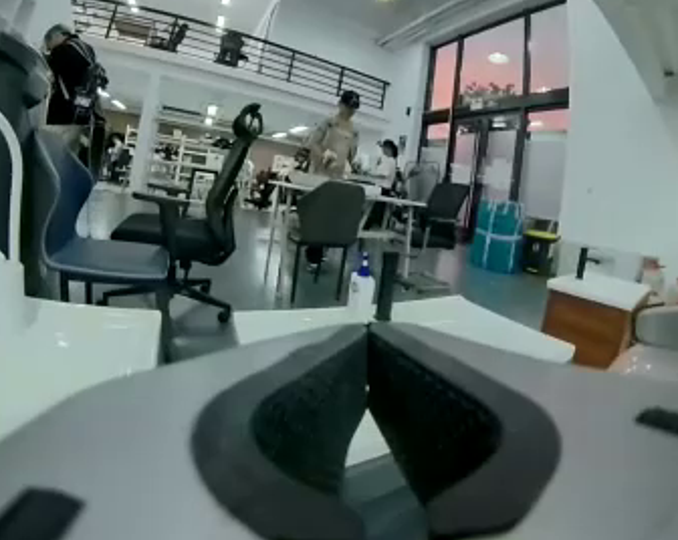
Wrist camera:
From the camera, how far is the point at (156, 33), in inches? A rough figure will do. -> 151in
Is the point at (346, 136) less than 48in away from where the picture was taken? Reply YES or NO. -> NO
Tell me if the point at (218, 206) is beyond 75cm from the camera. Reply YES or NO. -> YES
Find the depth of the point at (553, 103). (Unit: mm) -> 3370mm
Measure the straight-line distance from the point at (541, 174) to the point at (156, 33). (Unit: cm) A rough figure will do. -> 692cm
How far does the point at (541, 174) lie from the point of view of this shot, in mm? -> 3795mm
